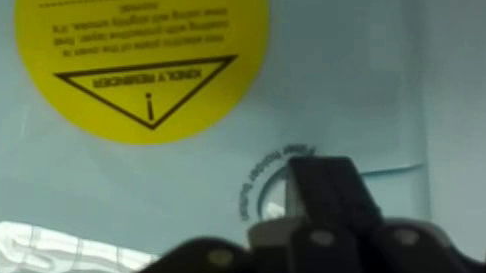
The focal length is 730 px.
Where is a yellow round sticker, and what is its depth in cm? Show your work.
Position in the image: (143, 16)
Edges: (14, 17), (268, 17)
Apparent size = 268 - 14 = 254 px
Actual size ≈ 6.4 cm
Depth = focal length * actual size / apparent size = 730 * 6.4 / 254 = 18.4 cm
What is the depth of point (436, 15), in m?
0.185
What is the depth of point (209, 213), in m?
0.196
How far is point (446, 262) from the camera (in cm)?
12.1
